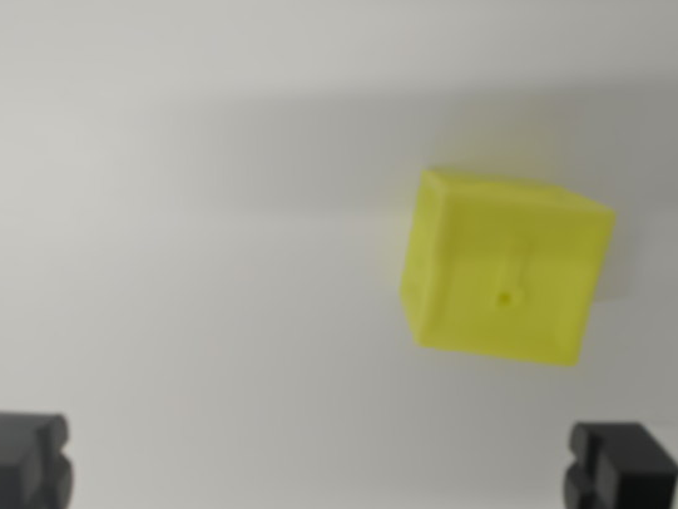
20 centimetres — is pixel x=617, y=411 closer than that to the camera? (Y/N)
N
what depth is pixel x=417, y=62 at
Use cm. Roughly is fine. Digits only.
24
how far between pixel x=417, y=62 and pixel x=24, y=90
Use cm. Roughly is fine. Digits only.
15
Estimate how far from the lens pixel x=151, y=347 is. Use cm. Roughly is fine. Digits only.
27
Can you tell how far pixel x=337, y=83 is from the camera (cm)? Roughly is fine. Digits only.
24
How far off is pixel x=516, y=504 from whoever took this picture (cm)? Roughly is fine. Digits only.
29
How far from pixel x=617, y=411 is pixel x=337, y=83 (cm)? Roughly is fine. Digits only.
18
